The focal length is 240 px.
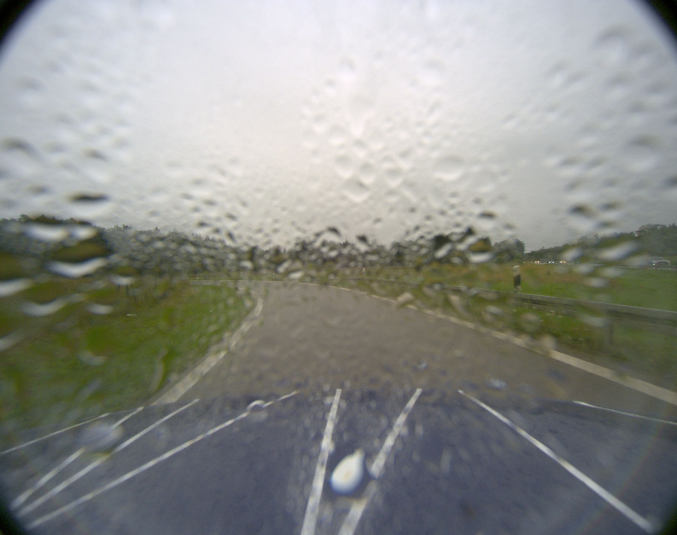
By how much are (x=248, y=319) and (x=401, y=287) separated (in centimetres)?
651

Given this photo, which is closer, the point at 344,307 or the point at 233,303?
the point at 344,307

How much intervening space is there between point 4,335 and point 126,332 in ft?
6.52

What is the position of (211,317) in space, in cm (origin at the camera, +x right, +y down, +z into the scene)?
(-474, 176, 878)

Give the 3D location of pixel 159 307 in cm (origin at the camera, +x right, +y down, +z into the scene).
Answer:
(-727, 149, 960)

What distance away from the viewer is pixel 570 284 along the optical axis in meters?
11.2

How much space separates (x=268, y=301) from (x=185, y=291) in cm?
673

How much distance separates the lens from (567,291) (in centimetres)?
988

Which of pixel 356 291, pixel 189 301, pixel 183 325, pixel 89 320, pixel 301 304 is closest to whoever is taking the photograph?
pixel 89 320

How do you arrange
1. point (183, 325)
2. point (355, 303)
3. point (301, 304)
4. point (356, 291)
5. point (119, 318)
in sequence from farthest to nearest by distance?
point (356, 291) → point (301, 304) → point (355, 303) → point (183, 325) → point (119, 318)

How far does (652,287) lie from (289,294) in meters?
17.4

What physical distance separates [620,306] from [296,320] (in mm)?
9264

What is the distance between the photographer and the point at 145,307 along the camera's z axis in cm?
851

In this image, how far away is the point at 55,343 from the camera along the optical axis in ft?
16.9

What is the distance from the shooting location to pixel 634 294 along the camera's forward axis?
30.2 ft

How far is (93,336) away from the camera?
5720 millimetres

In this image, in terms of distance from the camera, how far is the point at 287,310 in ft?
31.4

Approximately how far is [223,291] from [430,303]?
1820 centimetres

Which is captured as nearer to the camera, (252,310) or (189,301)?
(252,310)

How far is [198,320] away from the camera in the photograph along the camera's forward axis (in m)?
8.82

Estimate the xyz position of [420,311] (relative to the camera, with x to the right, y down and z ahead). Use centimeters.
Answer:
(266, 135, 783)

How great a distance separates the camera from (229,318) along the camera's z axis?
27.9 ft

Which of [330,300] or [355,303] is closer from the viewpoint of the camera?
[355,303]
